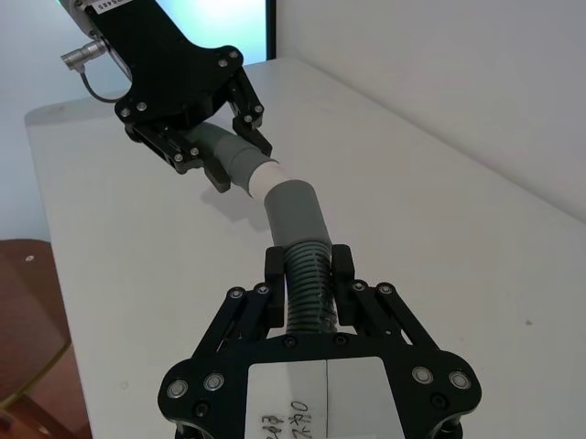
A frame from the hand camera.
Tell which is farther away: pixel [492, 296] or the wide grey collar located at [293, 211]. pixel [492, 296]
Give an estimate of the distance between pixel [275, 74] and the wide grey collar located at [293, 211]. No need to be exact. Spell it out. twenty inches
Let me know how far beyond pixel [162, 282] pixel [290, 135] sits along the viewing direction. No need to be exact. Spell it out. six inches
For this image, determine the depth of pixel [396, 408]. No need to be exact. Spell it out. four inches
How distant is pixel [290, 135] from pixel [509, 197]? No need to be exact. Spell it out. eleven inches
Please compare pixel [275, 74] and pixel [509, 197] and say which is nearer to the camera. pixel [509, 197]
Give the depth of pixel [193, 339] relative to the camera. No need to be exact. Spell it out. eleven inches
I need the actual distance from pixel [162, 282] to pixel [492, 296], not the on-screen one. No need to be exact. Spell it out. eleven inches
